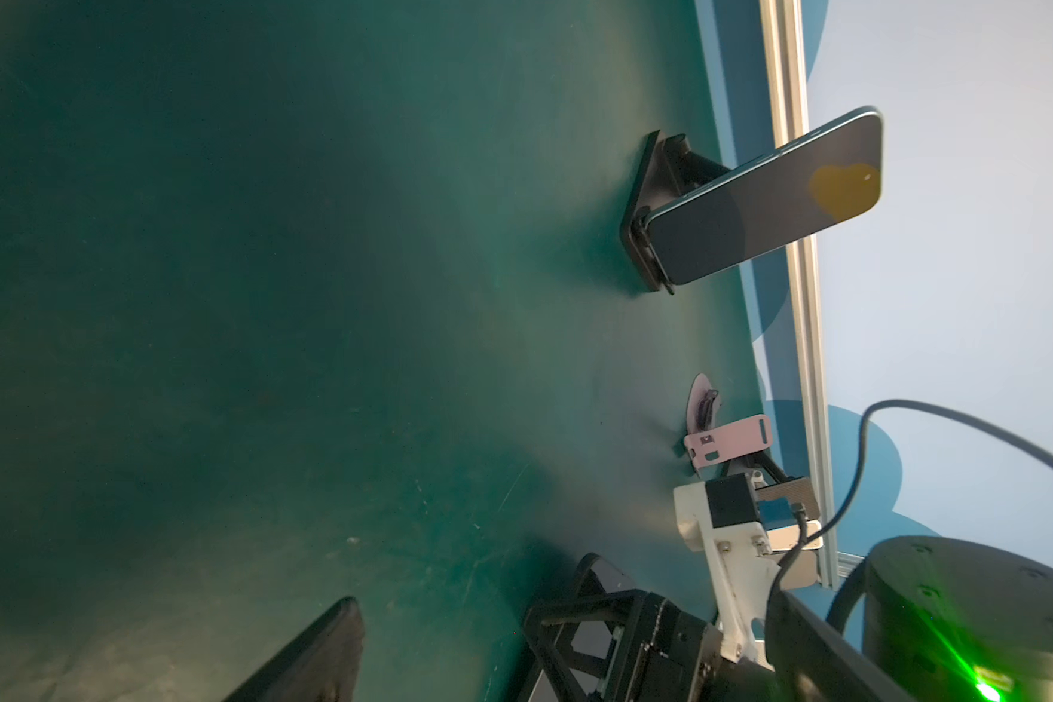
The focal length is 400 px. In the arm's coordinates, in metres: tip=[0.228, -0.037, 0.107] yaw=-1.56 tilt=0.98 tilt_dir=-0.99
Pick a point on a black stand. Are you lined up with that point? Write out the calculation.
Black stand: pixel (675, 170)
Going straight down, the gripper lands at: (362, 523)
Gap right in the image ~ 0.256 m
Gap up in the image ~ 0.217 m
Image right, in the arm's axes = (cos(yaw), sin(yaw)) = (cos(-1.56), sin(-1.56)) = (0.011, -1.000)
Image up, in the arm's axes = (-sin(yaw), cos(yaw)) = (1.000, 0.011)
Move = gap right * image right + gap up * image up = 0.256 * (0.011, -1.000) + 0.217 * (1.000, 0.011) = (0.220, -0.254) m
Target = tip + move = (0.228, -0.037) + (0.220, -0.254) = (0.448, -0.291) m
Length of the move = sqrt(0.220**2 + (-0.254)**2) = 0.336 m
Lined up (within 0.02 m)? 0.336 >= 0.02, so no
